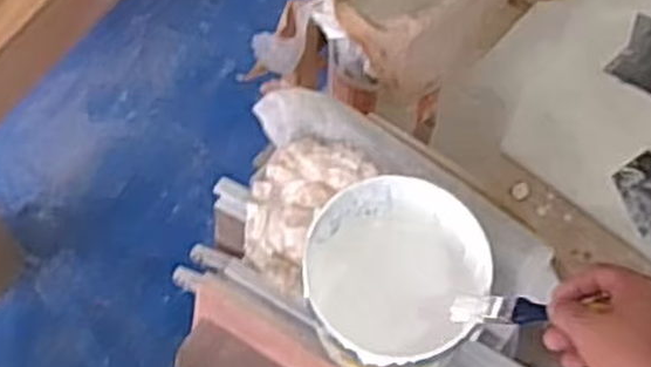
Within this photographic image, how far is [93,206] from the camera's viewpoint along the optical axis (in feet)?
6.161

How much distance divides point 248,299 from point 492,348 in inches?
11.13

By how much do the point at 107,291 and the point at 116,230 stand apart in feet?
0.413

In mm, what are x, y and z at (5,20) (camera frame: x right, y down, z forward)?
(-489, -247, 1314)

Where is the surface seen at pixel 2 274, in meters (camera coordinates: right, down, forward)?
(-0.649, 0.184, 1.772)

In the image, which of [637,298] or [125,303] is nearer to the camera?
[637,298]

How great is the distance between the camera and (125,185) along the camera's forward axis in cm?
189.4

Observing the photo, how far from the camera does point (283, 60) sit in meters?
1.186

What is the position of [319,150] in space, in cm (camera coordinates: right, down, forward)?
(-0.9, -4.0, 108.6)

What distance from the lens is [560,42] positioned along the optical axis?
1460 mm

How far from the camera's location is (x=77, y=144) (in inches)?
75.69

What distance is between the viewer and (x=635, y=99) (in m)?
1.419

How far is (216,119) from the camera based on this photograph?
1.989 metres

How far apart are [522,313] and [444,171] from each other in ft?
1.093

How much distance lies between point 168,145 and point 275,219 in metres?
0.904

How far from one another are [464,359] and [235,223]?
31.6cm

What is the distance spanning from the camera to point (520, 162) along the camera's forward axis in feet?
4.446

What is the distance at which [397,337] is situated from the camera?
37.39 inches

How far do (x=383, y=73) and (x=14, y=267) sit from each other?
0.985m
